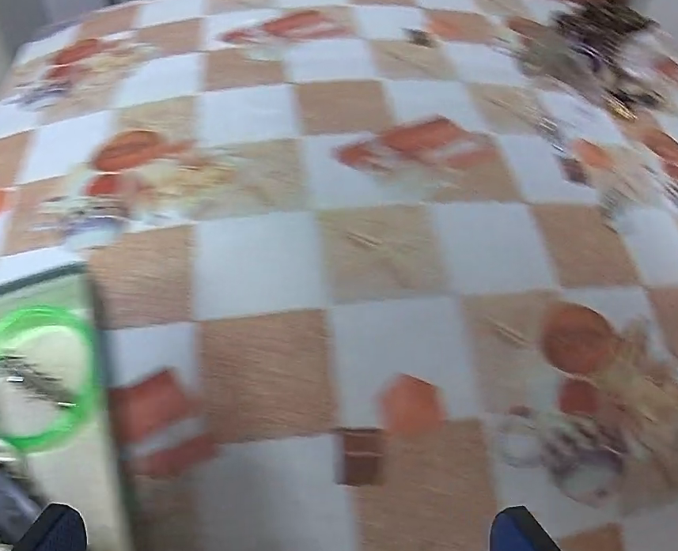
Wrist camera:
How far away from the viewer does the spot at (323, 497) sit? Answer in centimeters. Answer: 19.1 cm
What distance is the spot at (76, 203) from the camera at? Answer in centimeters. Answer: 27.7 cm
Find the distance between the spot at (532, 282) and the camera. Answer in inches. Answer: 10.2 in
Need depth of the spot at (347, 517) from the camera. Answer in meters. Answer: 0.187 m
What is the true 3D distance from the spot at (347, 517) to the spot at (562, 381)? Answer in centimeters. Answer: 12.8 cm
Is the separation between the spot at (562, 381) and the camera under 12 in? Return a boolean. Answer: true
